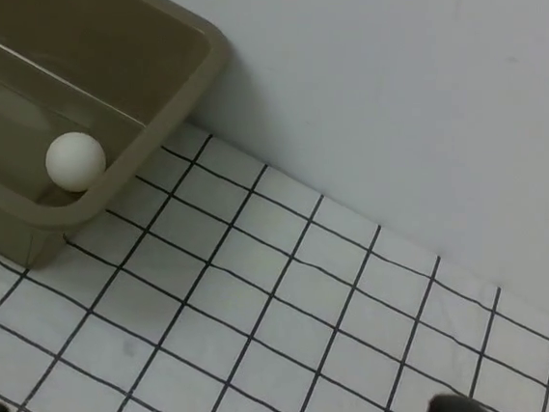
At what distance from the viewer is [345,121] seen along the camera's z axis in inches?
24.56

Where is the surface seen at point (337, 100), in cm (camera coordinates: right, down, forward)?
(4.3, -7.3, 61.6)

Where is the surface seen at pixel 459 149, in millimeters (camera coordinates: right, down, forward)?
(123, -38, 603)

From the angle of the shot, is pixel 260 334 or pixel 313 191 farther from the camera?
pixel 313 191

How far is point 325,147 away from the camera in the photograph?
646mm

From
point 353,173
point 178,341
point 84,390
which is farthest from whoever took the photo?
point 353,173

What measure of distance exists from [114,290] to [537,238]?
11.51 inches

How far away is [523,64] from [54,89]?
32.9cm

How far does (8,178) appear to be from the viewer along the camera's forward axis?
58.6cm

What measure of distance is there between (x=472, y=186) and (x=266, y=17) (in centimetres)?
18.2

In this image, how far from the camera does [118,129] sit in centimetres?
64.2

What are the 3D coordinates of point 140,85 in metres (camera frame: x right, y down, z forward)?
(-0.097, -0.088, 0.634)

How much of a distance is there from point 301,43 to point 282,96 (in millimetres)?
48

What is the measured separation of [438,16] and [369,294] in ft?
0.63

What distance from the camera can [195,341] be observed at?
54.7 centimetres

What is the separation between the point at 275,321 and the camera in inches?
22.72

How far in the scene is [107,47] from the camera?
2.042 feet

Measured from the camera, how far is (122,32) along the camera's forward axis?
0.61 metres

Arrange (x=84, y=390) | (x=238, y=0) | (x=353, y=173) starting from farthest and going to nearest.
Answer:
1. (x=353, y=173)
2. (x=238, y=0)
3. (x=84, y=390)

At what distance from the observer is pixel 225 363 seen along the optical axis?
21.40 inches

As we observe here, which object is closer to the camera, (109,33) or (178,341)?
(178,341)

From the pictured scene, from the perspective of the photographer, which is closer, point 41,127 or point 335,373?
point 335,373

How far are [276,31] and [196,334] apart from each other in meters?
0.21
